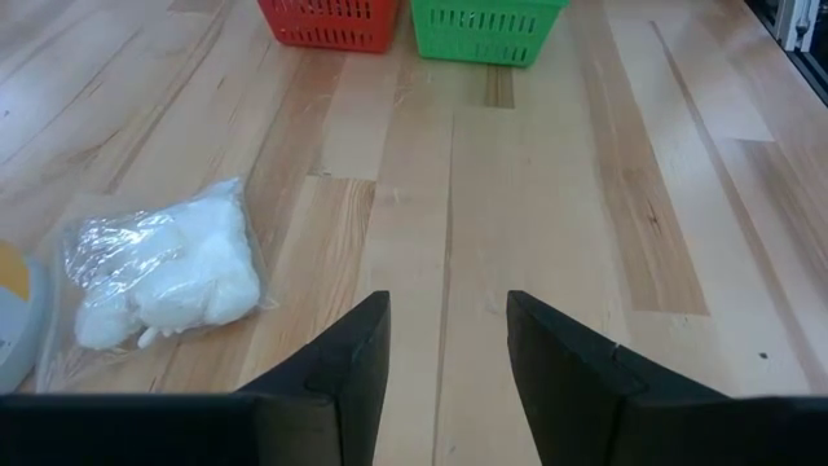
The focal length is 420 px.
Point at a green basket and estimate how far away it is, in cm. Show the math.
Location: (489, 31)
Edge pixels: (415, 33), (547, 33)
Span in the image = 547 - 415 = 132 px
Real span ~ 9.5 cm
Depth = focal length * real span / span in the image = 420 * 9.5 / 132 = 30.2 cm
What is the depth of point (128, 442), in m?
0.034
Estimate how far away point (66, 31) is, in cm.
35.1
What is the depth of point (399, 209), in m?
0.244
